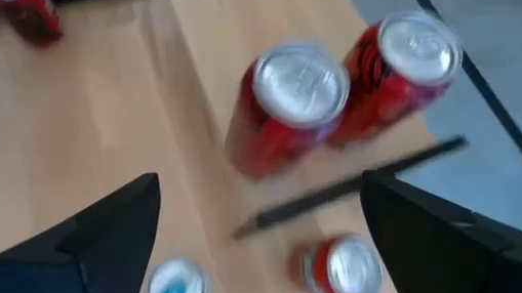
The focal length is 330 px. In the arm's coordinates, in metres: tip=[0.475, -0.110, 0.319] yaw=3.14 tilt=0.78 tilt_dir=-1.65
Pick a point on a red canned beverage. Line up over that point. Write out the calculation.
Red canned beverage: pixel (294, 82)
Spot straight below the gripper: (217, 260)
Offset right in the picture ≈ 0.031 m
Offset up in the picture ≈ 0.078 m
Picture right, in the arm's axes = (cos(yaw), sin(yaw)) = (cos(3.14), sin(3.14)) = (-1.000, 0.002)
Picture up, in the arm's axes = (-sin(yaw), cos(yaw)) = (-0.002, -1.000)
Move = offset right · picture right + offset up · picture up = 0.031 · (-1.000, 0.002) + 0.078 · (-0.002, -1.000) = (-0.031, -0.078) m
Target = tip + move = (0.475, -0.110) + (-0.031, -0.078) = (0.444, -0.188) m
Distance to move = √((-0.031)² + (-0.078)²) = 0.084 m
Already lined up (within 0.02 m)? 0.084 ≥ 0.02, so no
